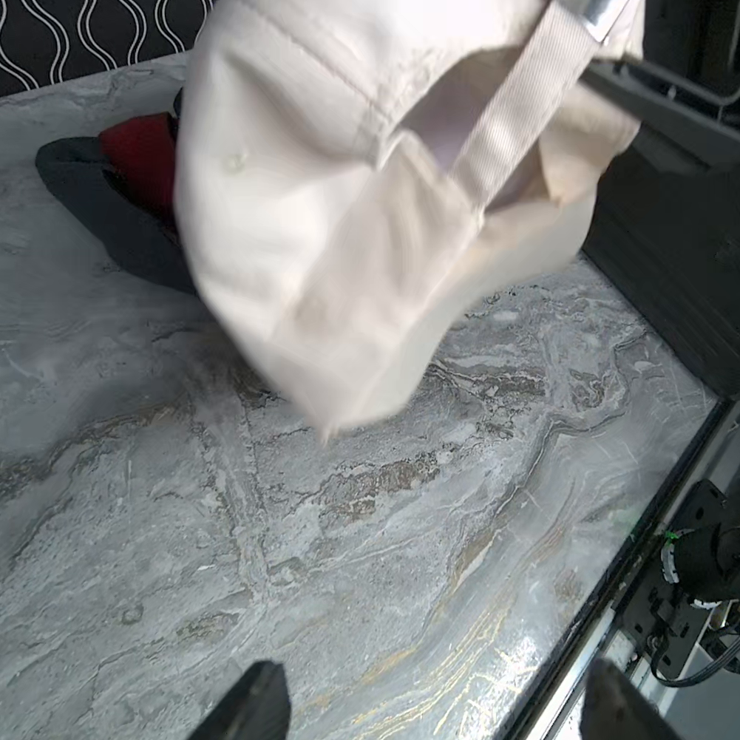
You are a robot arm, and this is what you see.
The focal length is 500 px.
Prompt: What's the remaining forward stroke to the strap near <483, 165> (mm)?
Response: 104 mm

Prompt: To center the gripper on the strap near <483, 165>, go left or right?
Response: Right

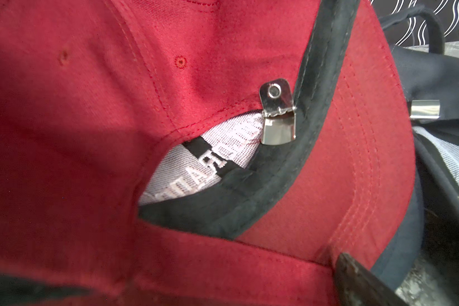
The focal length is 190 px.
Prompt: What's the remaining forward stroke to the small silver metal buckle near <275, 91> (mm)?
Response: 40 mm

Prompt: To center the gripper on the small silver metal buckle near <275, 91>, go left or right?
Response: Right

